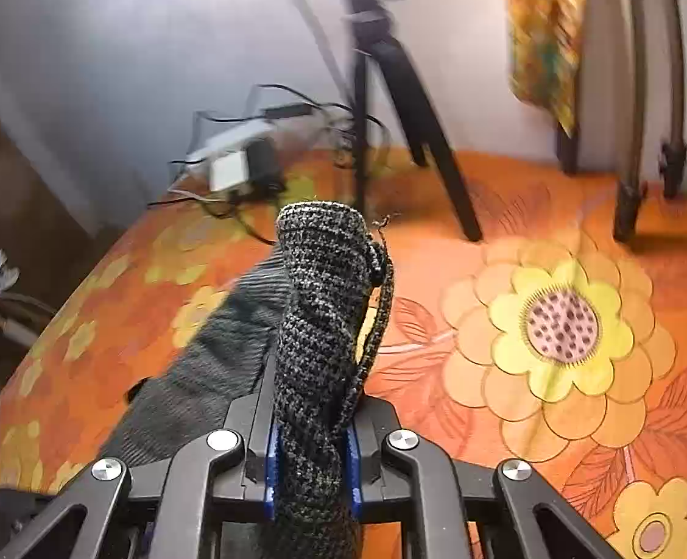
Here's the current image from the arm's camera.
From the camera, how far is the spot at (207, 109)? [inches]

19.6 inches

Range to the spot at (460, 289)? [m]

0.256 meters

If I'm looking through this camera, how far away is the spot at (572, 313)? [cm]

21.3 centimeters

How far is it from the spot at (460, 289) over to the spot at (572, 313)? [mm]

82 millimeters

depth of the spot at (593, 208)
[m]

0.258 meters

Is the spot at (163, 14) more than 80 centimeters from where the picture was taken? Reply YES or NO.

NO

